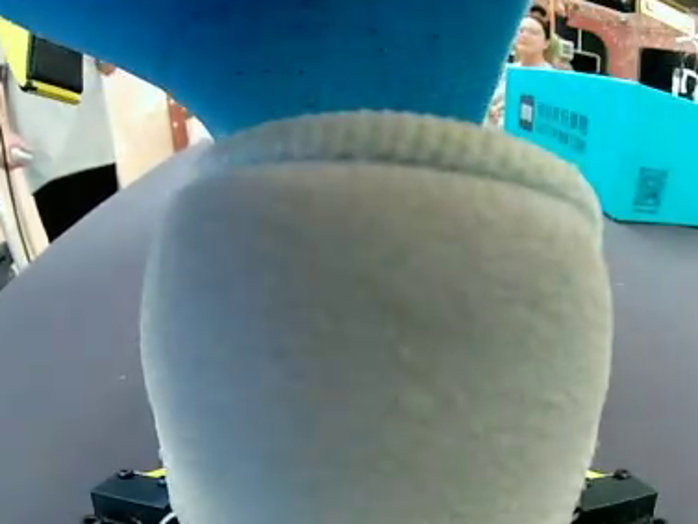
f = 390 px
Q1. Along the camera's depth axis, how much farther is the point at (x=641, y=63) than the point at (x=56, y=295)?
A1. ~156.9 inches

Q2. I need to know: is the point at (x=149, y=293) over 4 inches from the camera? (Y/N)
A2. N

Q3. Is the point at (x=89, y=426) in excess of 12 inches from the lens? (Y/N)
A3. N

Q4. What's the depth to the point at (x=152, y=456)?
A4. ~5.3 inches

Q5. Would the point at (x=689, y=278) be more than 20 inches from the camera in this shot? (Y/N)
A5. N

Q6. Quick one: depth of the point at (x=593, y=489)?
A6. ~2.4 inches

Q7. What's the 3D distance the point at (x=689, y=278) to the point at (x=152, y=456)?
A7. ~14.7 inches

